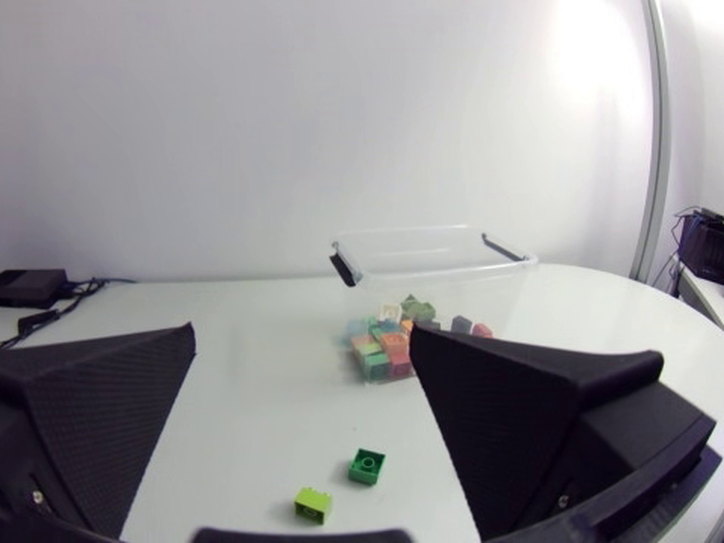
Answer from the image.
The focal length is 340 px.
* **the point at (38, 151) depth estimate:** 505mm
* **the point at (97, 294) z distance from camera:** 620mm
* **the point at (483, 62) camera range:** 708mm
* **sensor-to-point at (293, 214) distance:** 745mm
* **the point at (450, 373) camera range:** 87mm
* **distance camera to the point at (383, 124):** 715mm
